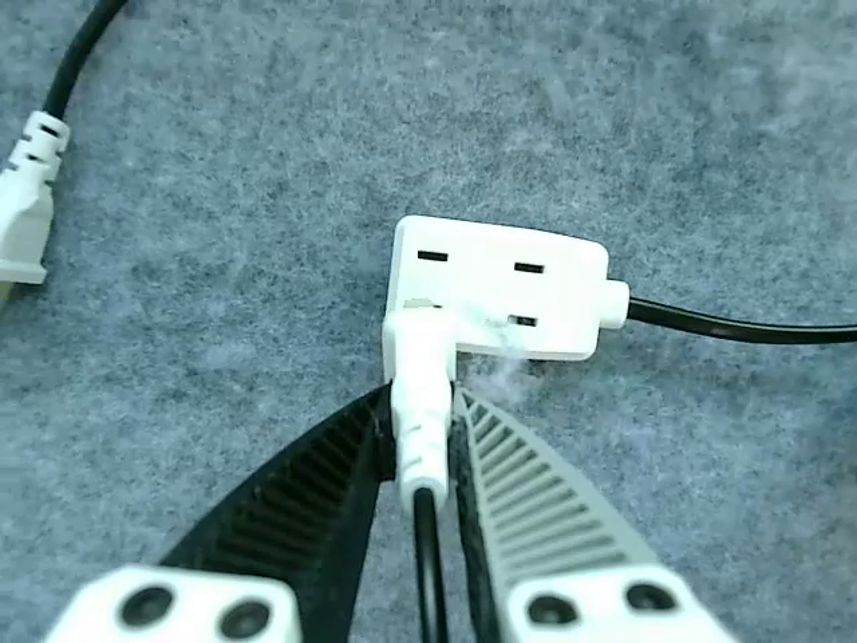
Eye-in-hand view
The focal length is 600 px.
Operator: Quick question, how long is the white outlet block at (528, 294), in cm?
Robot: about 5.7 cm
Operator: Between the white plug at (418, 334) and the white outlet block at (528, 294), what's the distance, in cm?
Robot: about 3.1 cm
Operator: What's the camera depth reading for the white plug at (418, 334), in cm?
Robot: about 12.4 cm
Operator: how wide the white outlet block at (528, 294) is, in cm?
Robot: about 2.9 cm
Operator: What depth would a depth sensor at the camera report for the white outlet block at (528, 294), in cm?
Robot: about 14.0 cm
